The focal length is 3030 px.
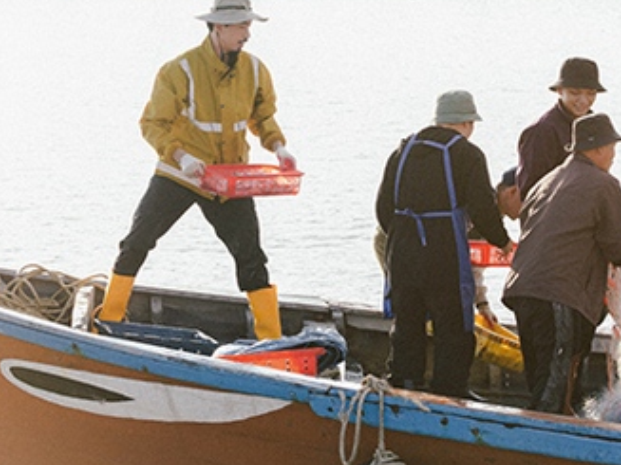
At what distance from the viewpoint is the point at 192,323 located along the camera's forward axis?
49.2 ft

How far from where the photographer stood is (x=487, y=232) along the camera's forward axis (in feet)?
38.2

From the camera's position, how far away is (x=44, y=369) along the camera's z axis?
12468mm

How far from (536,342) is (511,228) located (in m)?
17.9

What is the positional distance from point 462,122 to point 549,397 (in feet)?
4.06

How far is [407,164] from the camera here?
38.3ft

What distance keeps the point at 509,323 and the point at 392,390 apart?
11572 mm

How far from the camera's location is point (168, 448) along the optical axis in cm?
1190

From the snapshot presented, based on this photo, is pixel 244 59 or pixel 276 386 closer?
pixel 276 386

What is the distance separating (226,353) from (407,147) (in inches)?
54.1

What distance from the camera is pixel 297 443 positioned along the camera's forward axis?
1105 cm

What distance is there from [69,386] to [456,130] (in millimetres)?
1972

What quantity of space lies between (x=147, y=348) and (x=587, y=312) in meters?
1.76

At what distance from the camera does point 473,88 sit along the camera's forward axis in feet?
205

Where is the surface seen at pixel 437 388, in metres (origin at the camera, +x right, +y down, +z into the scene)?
(0.50, 0.61, 11.90)

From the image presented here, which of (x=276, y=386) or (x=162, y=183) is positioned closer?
(x=276, y=386)

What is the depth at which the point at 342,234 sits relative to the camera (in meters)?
31.3

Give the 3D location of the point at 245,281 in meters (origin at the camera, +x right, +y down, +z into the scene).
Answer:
(-0.29, 0.22, 13.67)

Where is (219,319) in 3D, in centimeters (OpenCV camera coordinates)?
(-45, 43, 1492)

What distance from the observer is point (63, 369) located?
1229cm

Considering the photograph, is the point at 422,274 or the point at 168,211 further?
the point at 168,211
